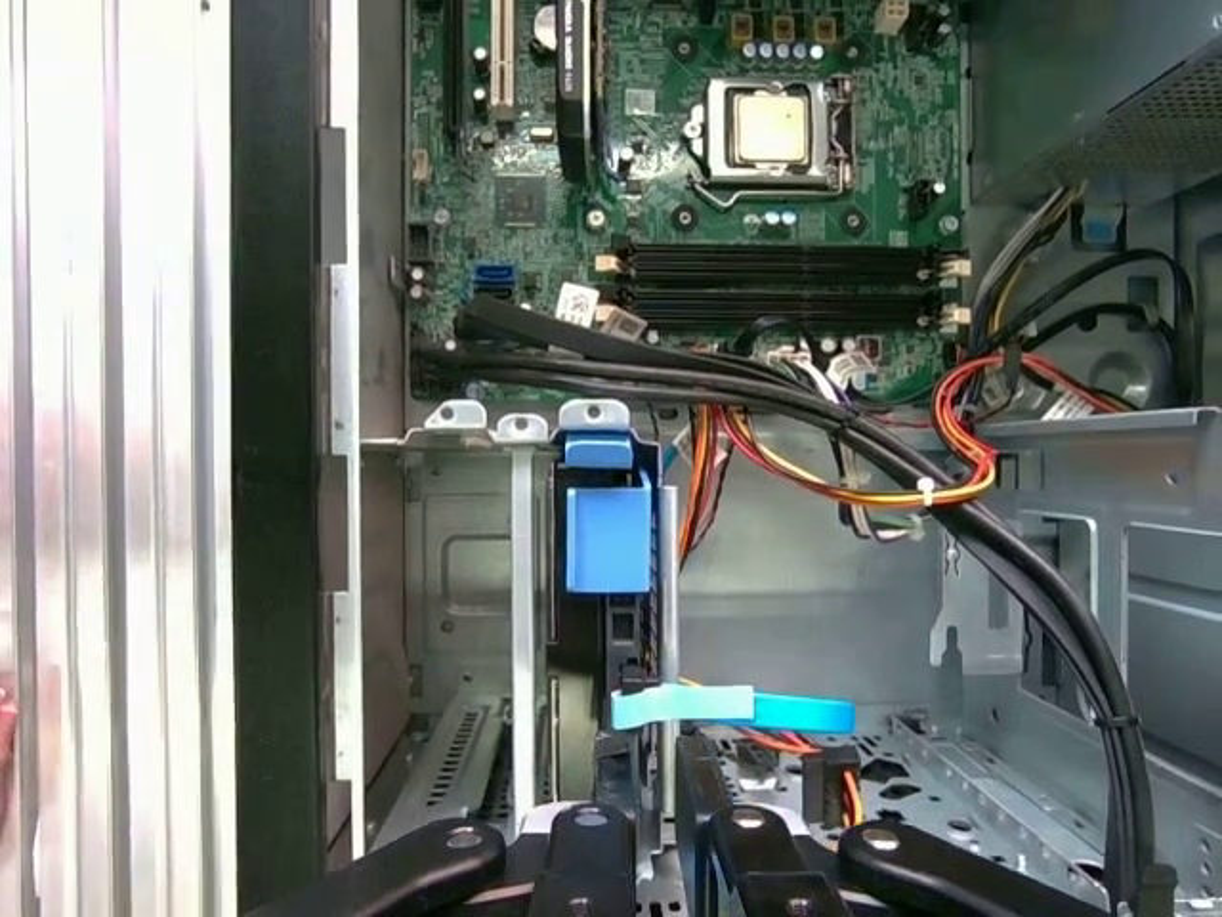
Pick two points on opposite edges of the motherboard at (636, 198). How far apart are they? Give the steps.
Actual span: about 24.3 cm
Edges: (409, 198), (959, 198)
Apparent span = 959 - 409 = 550 px
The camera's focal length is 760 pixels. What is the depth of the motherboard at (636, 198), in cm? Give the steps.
Distance from the camera = focal length * actual span / apparent span = 760 * 24.3 / 550 = 33.6 cm
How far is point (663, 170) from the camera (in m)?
0.328
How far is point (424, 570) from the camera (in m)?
0.337
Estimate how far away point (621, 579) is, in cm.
18.7
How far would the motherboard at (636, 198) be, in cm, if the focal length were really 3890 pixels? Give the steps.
Distance from the camera = focal length * actual span / apparent span = 3890 * 24.3 / 550 = 171.9 cm
